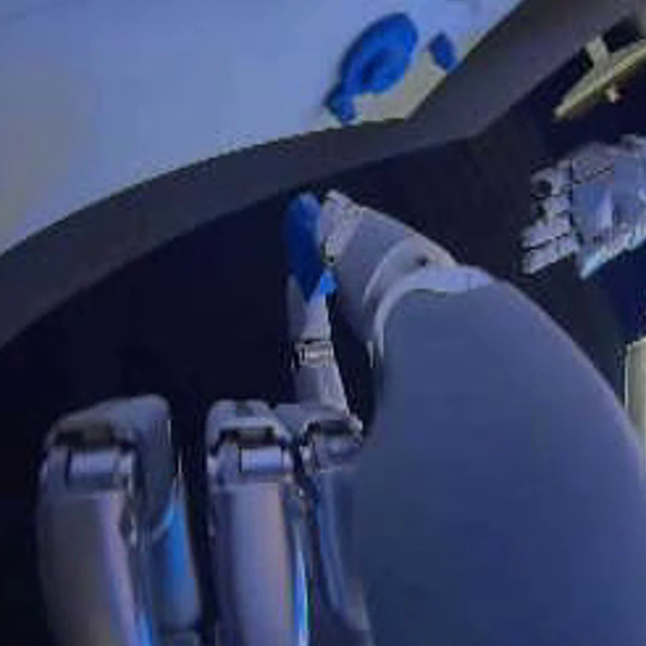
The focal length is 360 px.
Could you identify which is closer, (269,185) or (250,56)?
(250,56)

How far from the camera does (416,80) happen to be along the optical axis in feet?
1.03

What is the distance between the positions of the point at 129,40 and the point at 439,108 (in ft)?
1.38

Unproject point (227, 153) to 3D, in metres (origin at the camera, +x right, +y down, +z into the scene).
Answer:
(-0.070, -0.096, 0.243)

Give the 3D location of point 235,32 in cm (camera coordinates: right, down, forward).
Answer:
(-4.5, -10.9, 15.0)

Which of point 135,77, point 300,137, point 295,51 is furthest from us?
point 300,137

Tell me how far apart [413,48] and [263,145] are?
12.4 centimetres

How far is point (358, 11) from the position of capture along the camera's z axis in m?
0.18

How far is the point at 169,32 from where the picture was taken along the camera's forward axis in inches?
4.97

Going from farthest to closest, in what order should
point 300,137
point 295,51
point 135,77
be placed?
point 300,137 → point 295,51 → point 135,77

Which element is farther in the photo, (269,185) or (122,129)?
(269,185)

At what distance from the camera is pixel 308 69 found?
0.691ft

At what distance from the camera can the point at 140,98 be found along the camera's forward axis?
0.15 metres

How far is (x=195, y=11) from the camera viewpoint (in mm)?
125

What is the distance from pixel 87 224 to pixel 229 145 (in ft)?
0.33

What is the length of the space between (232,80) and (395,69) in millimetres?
117

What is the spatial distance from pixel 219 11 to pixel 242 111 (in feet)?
0.26

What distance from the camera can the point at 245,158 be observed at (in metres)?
0.27

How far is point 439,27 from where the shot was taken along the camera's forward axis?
0.24m

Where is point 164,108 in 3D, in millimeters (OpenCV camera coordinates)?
(-83, -87, 164)

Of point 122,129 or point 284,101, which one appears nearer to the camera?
point 122,129

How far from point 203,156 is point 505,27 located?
0.31 metres

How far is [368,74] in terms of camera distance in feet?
0.76
